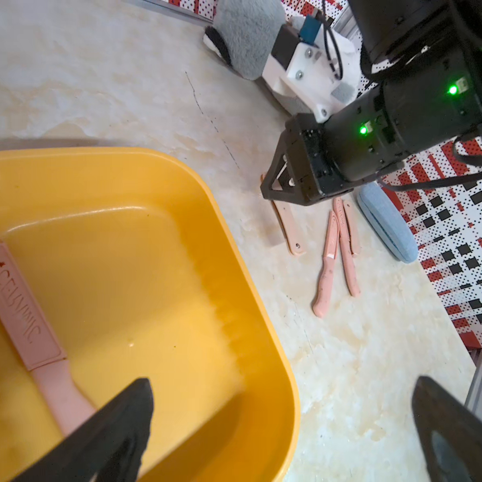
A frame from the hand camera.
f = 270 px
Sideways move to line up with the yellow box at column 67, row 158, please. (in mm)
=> Left: 143 millimeters
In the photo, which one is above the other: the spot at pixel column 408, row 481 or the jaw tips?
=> The jaw tips
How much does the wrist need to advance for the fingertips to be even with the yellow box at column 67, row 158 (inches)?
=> Approximately 4.8 inches
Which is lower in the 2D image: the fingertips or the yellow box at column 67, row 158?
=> The fingertips
